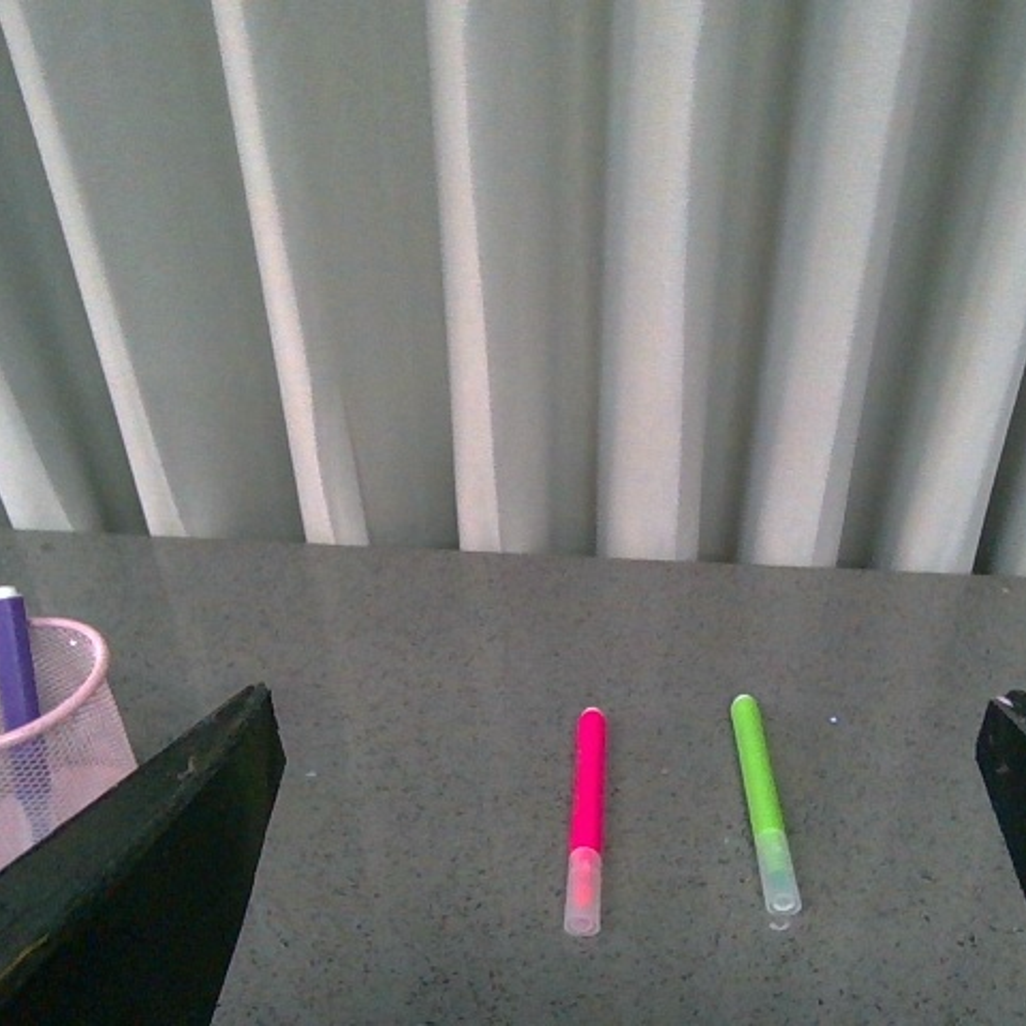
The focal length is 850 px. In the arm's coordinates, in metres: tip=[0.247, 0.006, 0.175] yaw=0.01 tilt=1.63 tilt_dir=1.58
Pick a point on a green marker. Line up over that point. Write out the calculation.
Green marker: pixel (766, 813)
Where the gripper would land: below the image
Gap right in the image ≈ 0.093 m
Gap up in the image ≈ 0.229 m
Image right, in the arm's axes = (cos(yaw), sin(yaw)) = (cos(0.01), sin(0.01)) = (1.000, 0.010)
Image up, in the arm's axes = (-sin(yaw), cos(yaw)) = (-0.010, 1.000)
Move = gap right · image right + gap up · image up = 0.093 · (1.000, 0.010) + 0.229 · (-0.010, 1.000) = (0.091, 0.230) m
Goal = tip + move = (0.247, 0.006) + (0.091, 0.230) = (0.338, 0.236) m
Distance to move = √(0.091² + 0.230²) = 0.247 m
Lined up before moving (within 0.02 m)? 0.247 ≥ 0.02, so no
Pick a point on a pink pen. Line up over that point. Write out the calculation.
Pink pen: pixel (591, 770)
Where the gripper would land: below the image
Gap right in the image ≈ 0.009 m
Gap up in the image ≈ 0.259 m
Image right, in the arm's axes = (cos(yaw), sin(yaw)) = (cos(0.01), sin(0.01)) = (1.000, 0.010)
Image up, in the arm's axes = (-sin(yaw), cos(yaw)) = (-0.010, 1.000)
Move = gap right · image right + gap up · image up = 0.009 · (1.000, 0.010) + 0.259 · (-0.010, 1.000) = (0.006, 0.259) m
Goal = tip + move = (0.247, 0.006) + (0.006, 0.259) = (0.253, 0.265) m
Distance to move = √(0.006² + 0.259²) = 0.259 m
Lined up before moving (within 0.02 m)? 0.259 ≥ 0.02, so no
